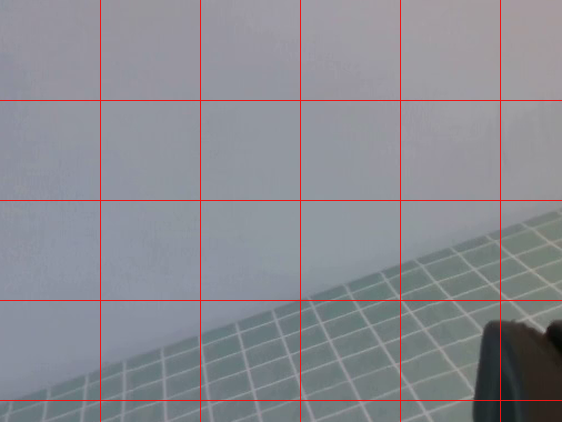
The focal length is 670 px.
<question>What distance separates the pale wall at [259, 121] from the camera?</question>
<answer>It's roughly 0.724m from the lens.</answer>
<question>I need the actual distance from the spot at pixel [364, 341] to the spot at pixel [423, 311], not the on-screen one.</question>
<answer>Just about 0.073m.</answer>
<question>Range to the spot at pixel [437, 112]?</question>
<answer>About 0.767m.</answer>
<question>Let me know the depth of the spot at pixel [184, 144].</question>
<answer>Its depth is about 0.716m.</answer>
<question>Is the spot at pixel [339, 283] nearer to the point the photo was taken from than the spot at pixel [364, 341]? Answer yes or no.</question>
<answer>no</answer>
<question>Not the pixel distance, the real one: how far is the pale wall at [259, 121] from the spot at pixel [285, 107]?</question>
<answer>My estimate is 0.033m.</answer>
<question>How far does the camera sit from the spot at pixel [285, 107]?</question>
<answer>About 0.725m.</answer>
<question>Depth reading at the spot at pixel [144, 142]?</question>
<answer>Close to 0.707m.</answer>
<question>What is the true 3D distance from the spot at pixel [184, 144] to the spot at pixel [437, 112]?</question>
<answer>About 0.287m, straight-line.</answer>
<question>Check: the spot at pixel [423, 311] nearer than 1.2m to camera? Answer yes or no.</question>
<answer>yes</answer>
